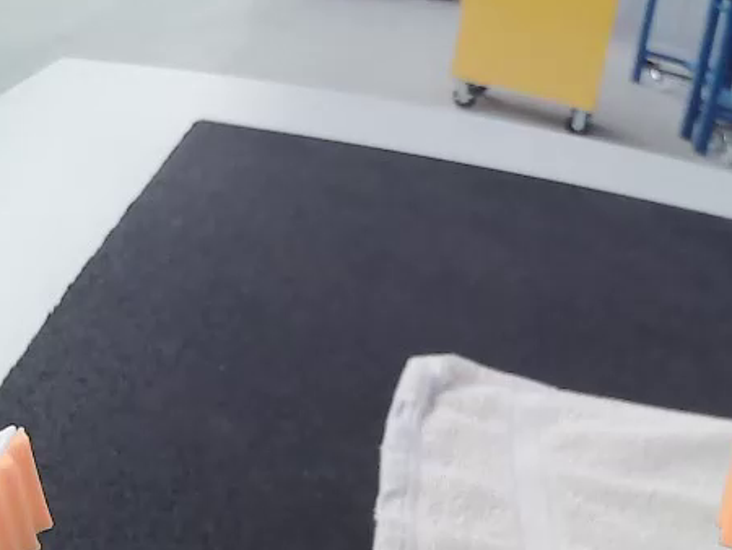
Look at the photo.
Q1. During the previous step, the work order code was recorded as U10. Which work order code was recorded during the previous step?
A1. The recorded work order code was U10.

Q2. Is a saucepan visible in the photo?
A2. No, there is none.

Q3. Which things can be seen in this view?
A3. The view contains a whitish towel, a black mat on a white surface, a yellow object on casters, blue frames with wheels, and orange gripper fingers.

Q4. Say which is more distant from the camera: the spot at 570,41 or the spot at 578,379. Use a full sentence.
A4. Depth comparison of the spot at 570,41 and the spot at 578,379: the farther is the spot at 570,41.

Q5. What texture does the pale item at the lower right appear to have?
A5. A soft, fuzzy fabric texture

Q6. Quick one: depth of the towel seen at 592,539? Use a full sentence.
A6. Seen from the camera, the towel seen at 592,539 lies at a depth of 40.3 cm.

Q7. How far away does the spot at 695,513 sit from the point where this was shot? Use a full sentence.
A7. The range from the camera to the spot at 695,513 is 42.9 cm.

